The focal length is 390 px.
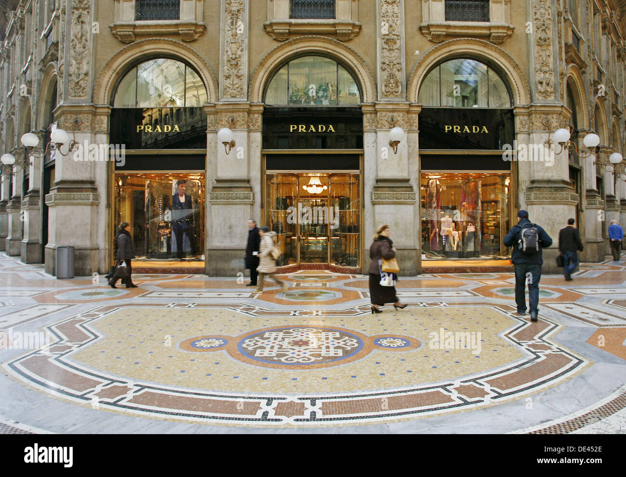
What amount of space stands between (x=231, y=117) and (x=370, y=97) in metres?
4.87

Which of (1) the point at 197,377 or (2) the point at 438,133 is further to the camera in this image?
(2) the point at 438,133

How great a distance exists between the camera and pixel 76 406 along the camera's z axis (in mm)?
3547

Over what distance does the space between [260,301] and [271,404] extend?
17.4ft

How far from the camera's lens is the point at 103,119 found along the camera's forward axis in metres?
13.9

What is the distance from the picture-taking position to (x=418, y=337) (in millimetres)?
5824

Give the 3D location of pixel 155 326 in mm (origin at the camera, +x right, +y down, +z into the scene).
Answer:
(-2626, 1476, 6512)

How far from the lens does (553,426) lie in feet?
10.4

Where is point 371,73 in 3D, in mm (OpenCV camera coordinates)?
(2047, -5753, 13641)

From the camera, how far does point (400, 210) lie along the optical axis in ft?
43.3

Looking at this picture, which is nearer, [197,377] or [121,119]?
[197,377]

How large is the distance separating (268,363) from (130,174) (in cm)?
1196

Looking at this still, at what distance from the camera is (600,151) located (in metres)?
20.5

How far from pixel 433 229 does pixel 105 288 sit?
11.0 metres

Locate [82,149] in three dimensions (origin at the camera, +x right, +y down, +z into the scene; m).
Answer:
(-8.08, -3.11, 13.65)

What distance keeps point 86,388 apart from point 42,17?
74.2ft

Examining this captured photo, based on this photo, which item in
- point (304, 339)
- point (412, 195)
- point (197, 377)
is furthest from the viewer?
point (412, 195)

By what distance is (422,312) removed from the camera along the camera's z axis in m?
7.60

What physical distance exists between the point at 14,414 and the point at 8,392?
2.01ft

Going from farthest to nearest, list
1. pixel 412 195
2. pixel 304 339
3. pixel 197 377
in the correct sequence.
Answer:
pixel 412 195
pixel 304 339
pixel 197 377

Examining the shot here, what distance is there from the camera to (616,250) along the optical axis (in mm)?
18172

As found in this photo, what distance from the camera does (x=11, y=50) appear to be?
25109 mm

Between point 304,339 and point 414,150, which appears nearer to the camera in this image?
point 304,339
